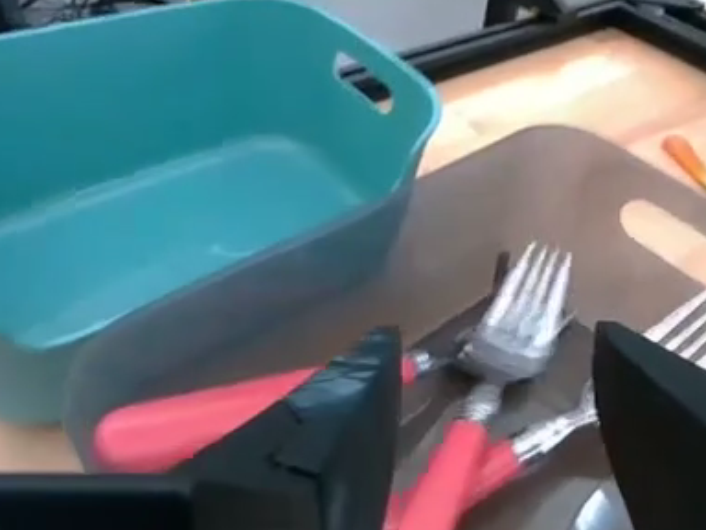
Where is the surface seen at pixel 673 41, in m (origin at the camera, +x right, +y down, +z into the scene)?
(0.262, -0.183, 0.452)

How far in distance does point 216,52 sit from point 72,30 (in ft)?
0.211

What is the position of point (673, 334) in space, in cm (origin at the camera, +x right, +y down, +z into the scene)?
(14.6, 3.2, 25.5)

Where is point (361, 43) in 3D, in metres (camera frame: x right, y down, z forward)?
(0.004, -0.103, 0.276)

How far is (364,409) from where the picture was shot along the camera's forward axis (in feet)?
0.255

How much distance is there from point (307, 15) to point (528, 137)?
15.6 centimetres

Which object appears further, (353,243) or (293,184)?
(293,184)

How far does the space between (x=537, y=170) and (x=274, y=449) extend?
12.24 inches

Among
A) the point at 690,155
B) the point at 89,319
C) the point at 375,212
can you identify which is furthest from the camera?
the point at 690,155

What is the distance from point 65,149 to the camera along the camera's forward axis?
0.296m

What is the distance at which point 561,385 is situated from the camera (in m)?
0.232

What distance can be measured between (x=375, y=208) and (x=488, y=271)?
0.251 ft

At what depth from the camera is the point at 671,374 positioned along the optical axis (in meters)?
0.076

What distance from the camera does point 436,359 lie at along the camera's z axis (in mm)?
236

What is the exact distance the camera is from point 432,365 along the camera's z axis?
0.234 metres

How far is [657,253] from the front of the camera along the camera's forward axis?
292 mm

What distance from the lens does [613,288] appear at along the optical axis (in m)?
0.276

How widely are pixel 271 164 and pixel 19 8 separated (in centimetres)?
230.0

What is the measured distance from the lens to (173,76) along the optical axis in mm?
305

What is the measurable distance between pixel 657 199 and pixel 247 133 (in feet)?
0.774

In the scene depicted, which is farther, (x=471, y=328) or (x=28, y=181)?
(x=28, y=181)

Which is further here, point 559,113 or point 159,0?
point 159,0

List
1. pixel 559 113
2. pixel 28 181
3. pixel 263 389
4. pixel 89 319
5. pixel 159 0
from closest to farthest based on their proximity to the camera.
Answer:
pixel 263 389, pixel 89 319, pixel 28 181, pixel 559 113, pixel 159 0
